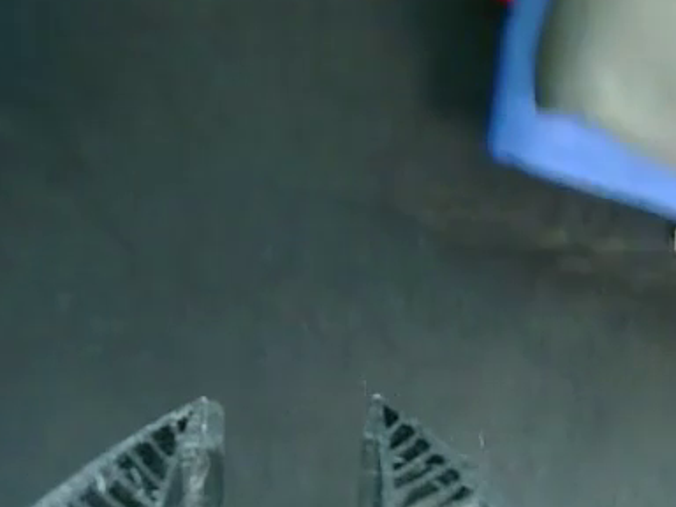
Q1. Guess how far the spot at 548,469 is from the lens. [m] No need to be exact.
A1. 0.28 metres from the camera.

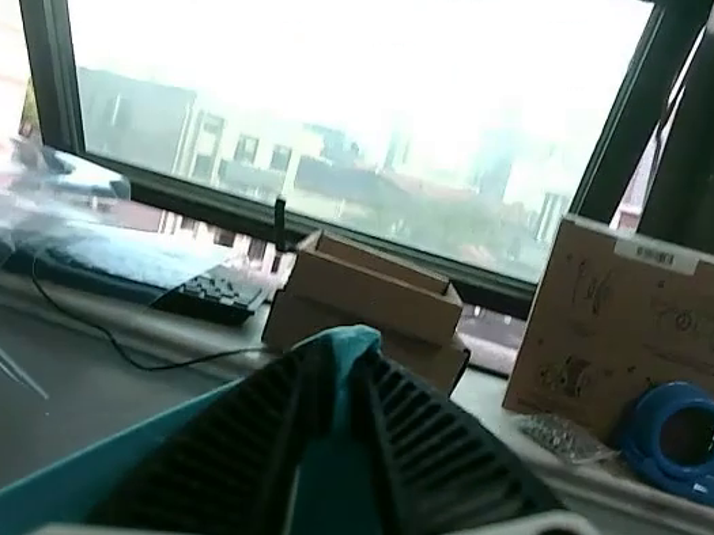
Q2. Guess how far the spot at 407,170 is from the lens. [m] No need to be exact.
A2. 0.91 metres from the camera.

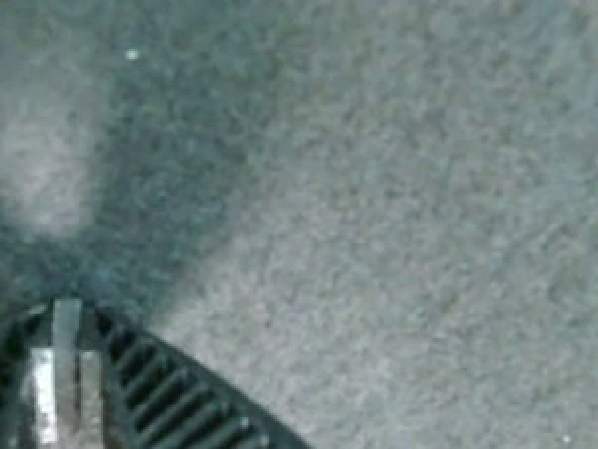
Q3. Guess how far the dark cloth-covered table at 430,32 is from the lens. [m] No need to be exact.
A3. 0.13 metres from the camera.

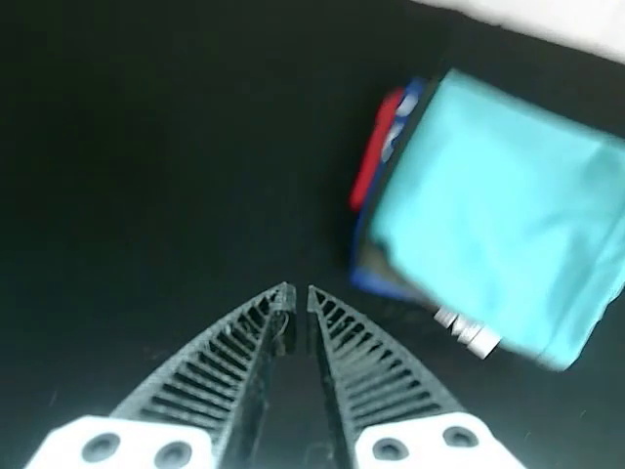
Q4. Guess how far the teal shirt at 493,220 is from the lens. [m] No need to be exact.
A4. 0.29 metres from the camera.

